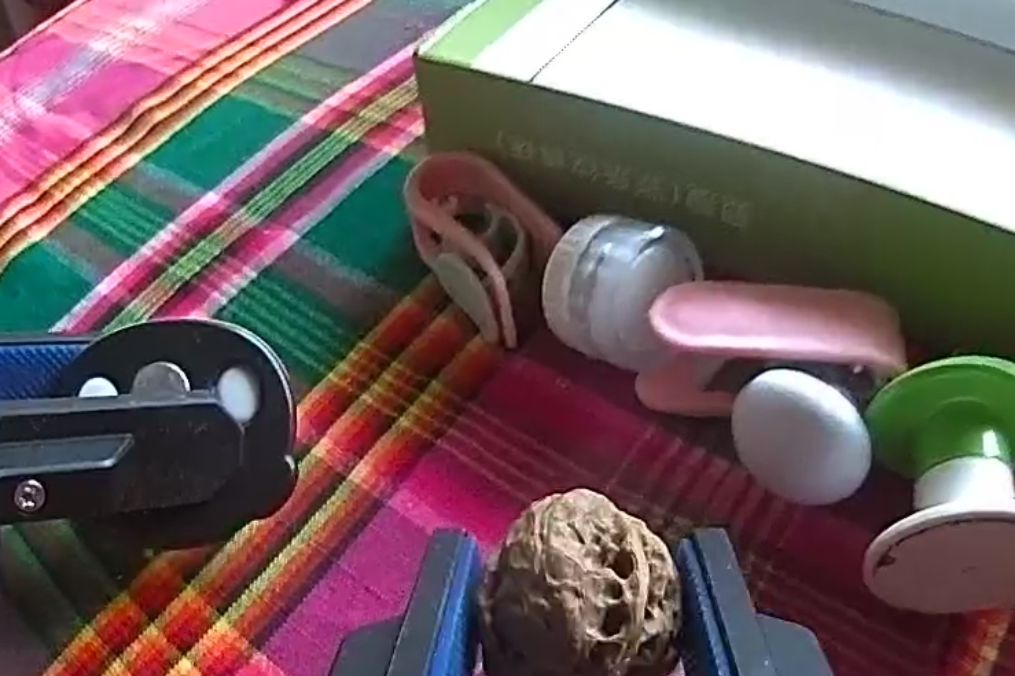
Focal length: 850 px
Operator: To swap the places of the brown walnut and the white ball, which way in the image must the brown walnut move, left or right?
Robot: Right.
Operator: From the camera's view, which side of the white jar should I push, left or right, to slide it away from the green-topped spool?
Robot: Right.
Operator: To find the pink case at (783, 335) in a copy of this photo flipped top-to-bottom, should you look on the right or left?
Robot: Right.
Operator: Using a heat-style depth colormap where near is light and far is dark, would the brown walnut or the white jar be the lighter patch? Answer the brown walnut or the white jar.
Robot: The brown walnut.
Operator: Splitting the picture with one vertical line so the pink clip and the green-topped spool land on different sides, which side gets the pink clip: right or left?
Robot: Left.
